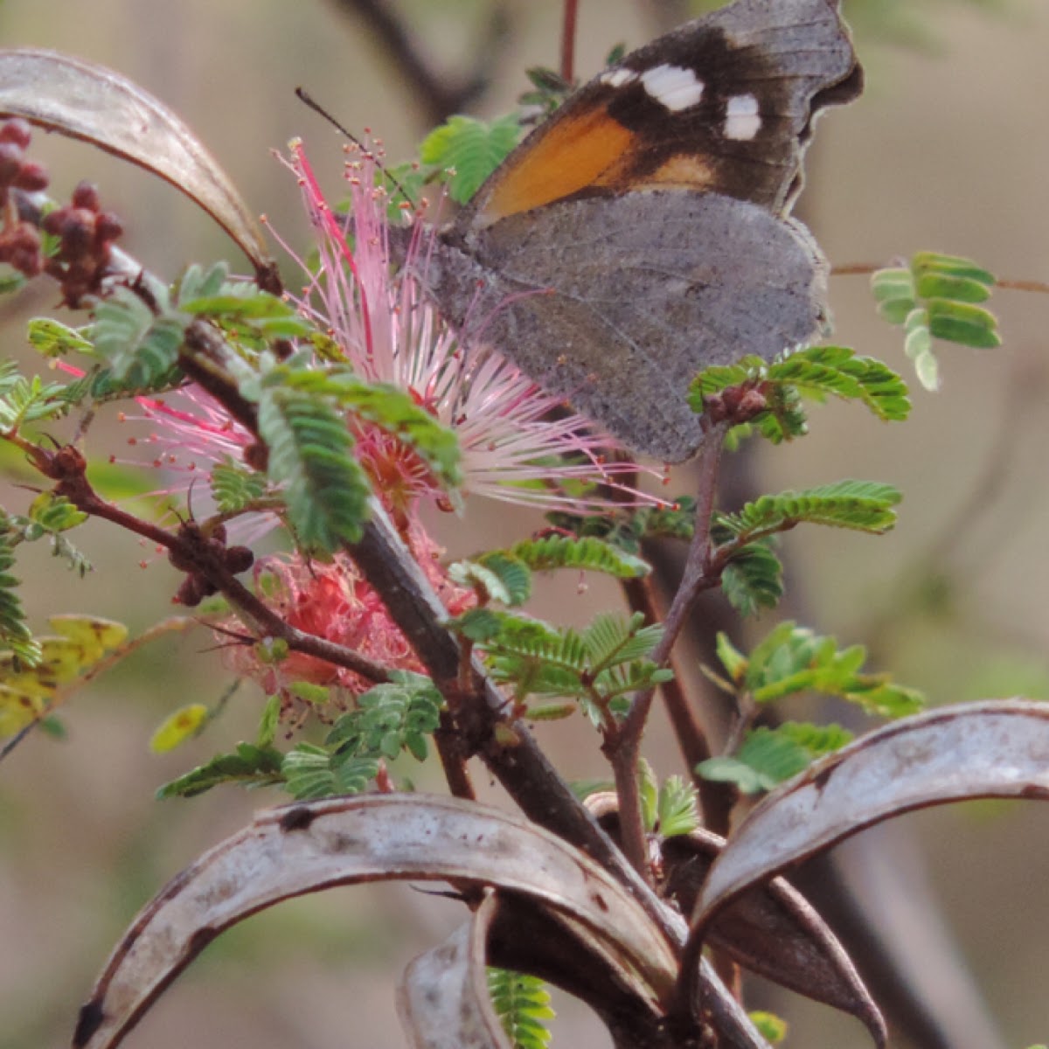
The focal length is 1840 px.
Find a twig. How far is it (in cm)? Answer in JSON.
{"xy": [662, 650], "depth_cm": 10.3}
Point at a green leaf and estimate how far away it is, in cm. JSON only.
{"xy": [807, 382], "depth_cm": 10.9}
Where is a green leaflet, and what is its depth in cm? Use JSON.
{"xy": [315, 468], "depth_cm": 8.8}
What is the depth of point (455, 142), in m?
0.157
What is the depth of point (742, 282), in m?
0.161
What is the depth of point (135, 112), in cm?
9.9
